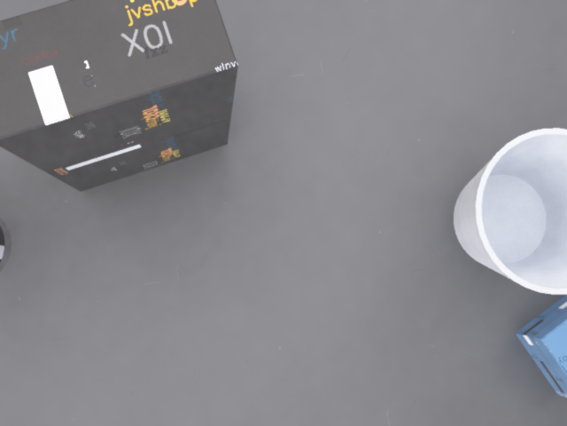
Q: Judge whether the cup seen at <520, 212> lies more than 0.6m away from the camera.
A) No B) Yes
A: A
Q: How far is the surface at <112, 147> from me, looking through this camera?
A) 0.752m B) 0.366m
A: B
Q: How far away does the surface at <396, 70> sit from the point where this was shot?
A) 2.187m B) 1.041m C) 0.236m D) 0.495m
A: D
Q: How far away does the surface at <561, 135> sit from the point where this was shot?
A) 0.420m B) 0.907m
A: A
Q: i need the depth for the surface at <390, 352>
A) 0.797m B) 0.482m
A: B
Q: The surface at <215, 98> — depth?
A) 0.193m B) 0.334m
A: B
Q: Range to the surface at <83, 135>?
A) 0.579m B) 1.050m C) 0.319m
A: C
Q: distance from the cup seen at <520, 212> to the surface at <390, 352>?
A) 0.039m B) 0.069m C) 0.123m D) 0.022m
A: C
